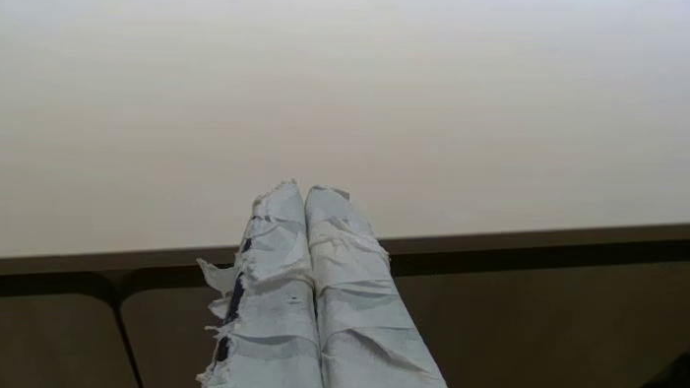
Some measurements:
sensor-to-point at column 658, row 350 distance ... 0.49 m
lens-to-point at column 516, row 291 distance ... 0.39 m
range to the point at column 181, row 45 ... 0.41 m
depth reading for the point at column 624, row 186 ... 0.38 m
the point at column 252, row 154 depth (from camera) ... 0.36 m
